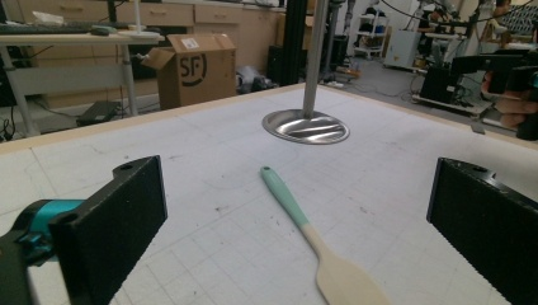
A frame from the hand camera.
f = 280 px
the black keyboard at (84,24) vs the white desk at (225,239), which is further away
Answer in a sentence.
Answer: The black keyboard is further away.
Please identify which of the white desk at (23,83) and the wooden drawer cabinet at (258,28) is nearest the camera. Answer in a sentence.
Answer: The white desk is in front.
